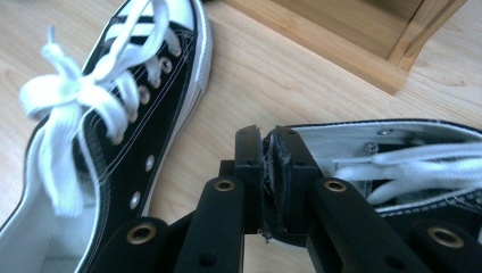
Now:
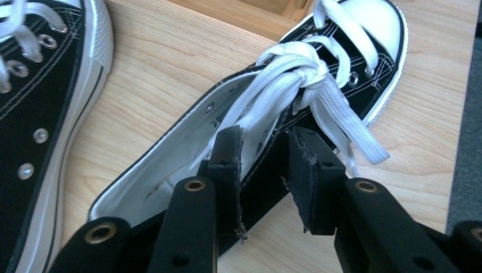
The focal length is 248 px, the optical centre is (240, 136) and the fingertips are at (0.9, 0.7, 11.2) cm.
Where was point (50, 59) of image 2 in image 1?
[166, 84]
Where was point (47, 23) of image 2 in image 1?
[166, 45]
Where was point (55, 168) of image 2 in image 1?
[151, 194]
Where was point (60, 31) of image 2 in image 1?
[176, 54]
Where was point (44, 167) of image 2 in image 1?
[146, 195]
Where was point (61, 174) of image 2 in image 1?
[153, 198]
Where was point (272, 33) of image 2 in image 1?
[375, 78]
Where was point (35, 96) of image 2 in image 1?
[151, 122]
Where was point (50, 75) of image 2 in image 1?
[163, 100]
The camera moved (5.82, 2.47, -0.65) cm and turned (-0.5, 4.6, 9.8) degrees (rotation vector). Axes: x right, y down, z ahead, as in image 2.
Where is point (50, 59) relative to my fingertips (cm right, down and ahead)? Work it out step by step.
Match in image 1: (166, 84)
Lens distortion: small
Corrected for the turn = (166, 84) rotated by (0.5, -4.6, -9.8) degrees = (135, 96)
Parallax in x = 135 - 50 = 85 px
Pixels from centre = 135 - 240 = -105 px
Depth = (focal length * move right - pixels from centre * move ahead) / parallax = (248 * 5.82 - (-105) * (-0.65)) / 85 = (1443.36 - 68.25) / 85 = 1375.11 / 85 = 16.2 cm
Right of the camera ~ -12.6 cm
Down from the camera ~ -5.0 cm
Offset = (right, down, depth) - fingertips = (-12.6, -5.0, 16.2) - (0.9, 0.7, 11.2) = (-13.5, -5.7, 5.0) cm
Between the fingers? no
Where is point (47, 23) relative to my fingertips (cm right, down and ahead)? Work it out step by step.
Match in image 1: (166, 45)
Lens distortion: small
Corrected for the turn = (166, 45) rotated by (0.5, -4.6, -9.8) degrees = (128, 56)
Parallax in x = 128 - 47 = 81 px
Pixels from centre = 128 - 240 = -112 px
Depth = (focal length * move right - pixels from centre * move ahead) / parallax = (248 * 5.82 - (-112) * (-0.65)) / 81 = (1443.36 - 72.8) / 81 = 1370.56 / 81 = 16.9 cm
Right of the camera ~ -13.3 cm
Down from the camera ~ -7.8 cm
Offset = (right, down, depth) - fingertips = (-13.3, -7.8, 16.9) - (0.9, 0.7, 11.2) = (-14.2, -8.5, 5.7) cm
Between the fingers? no
